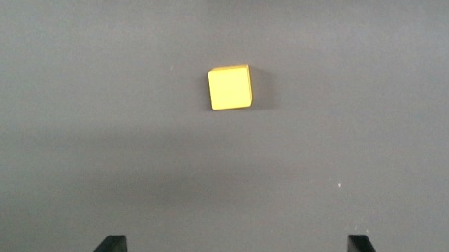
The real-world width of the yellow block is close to 5.2 centimetres.
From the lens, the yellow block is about 47.8 centimetres away.
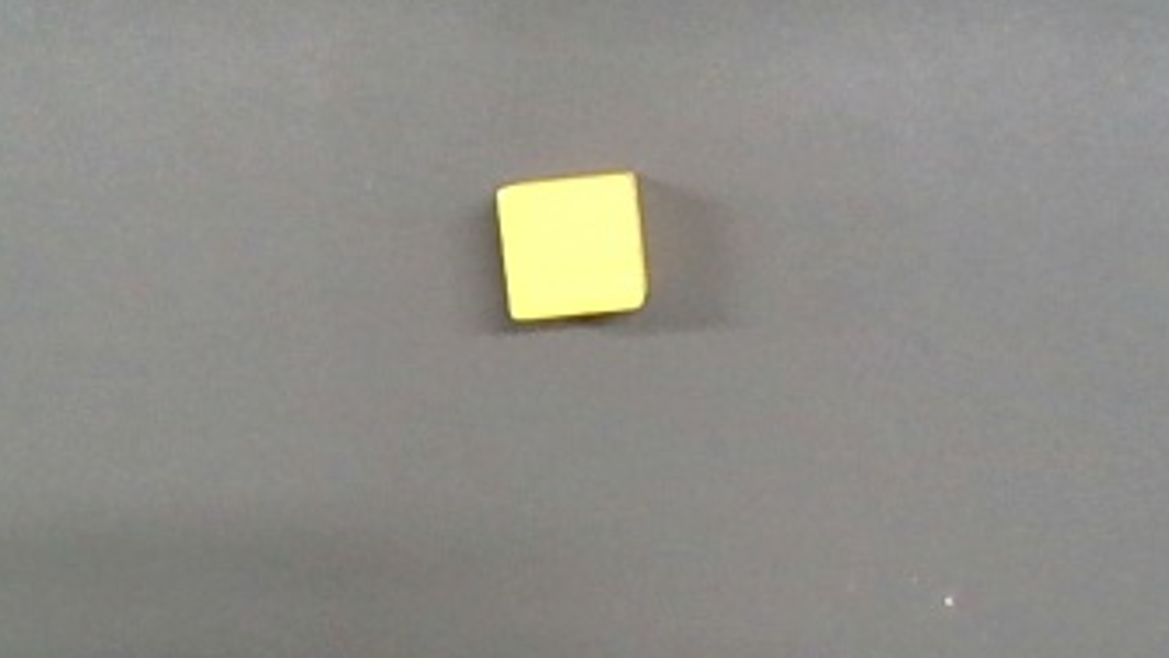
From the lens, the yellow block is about 50.3 centimetres away.
